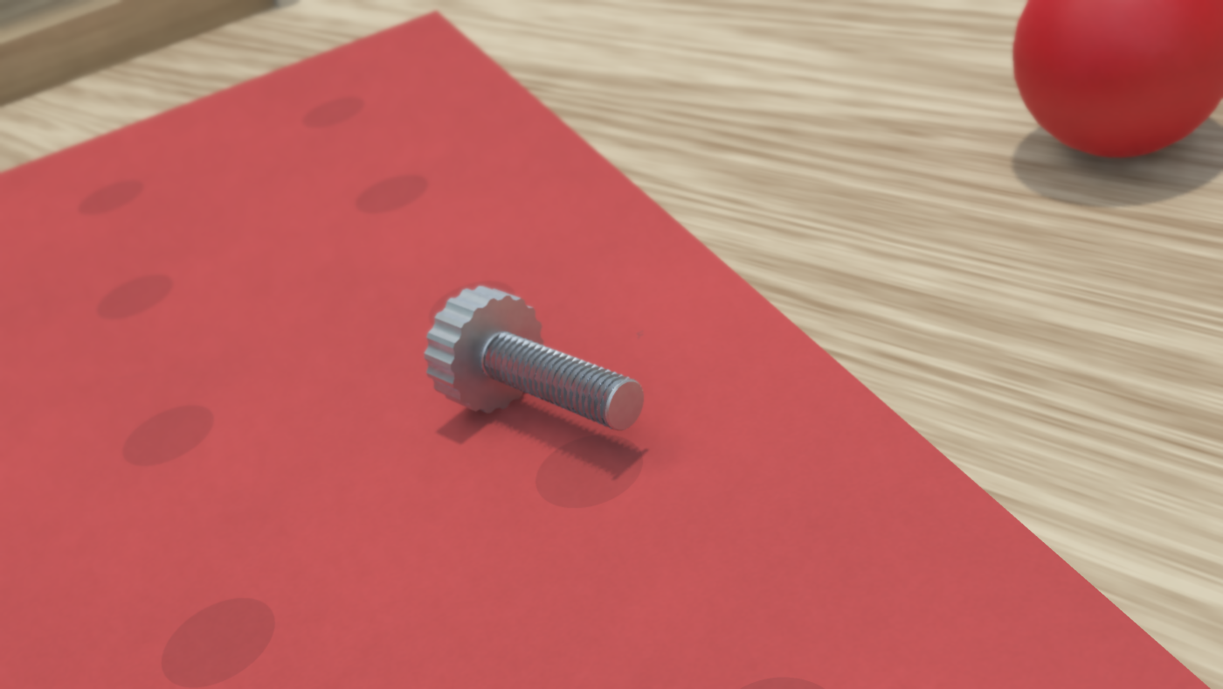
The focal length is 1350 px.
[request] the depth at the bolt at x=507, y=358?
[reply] Somewhere near 20.7 centimetres.
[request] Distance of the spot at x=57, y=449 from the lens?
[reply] It's 23.9 centimetres away.
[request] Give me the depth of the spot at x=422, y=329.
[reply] That's 24.4 centimetres.
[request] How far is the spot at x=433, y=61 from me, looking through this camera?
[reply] I'd estimate 35.2 centimetres.
